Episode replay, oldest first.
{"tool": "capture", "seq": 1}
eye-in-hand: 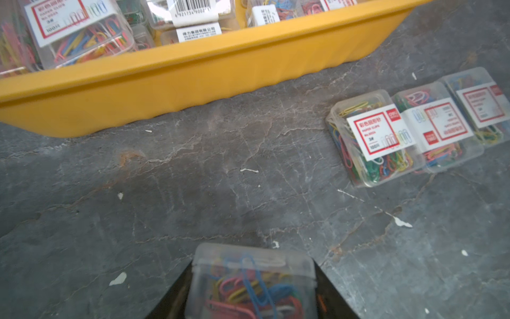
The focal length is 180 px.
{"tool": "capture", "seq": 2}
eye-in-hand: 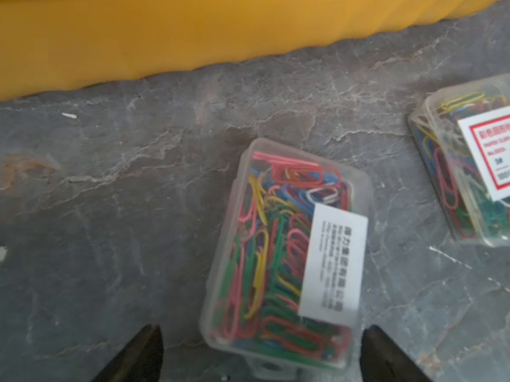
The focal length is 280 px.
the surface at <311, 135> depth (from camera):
13.5 cm
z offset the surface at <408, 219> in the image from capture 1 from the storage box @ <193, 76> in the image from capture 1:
4.0 cm
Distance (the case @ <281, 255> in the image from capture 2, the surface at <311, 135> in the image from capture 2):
6.2 cm
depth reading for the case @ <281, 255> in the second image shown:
9.8 cm
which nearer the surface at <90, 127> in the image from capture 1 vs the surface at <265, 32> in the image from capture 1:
The surface at <265, 32> in the image from capture 1
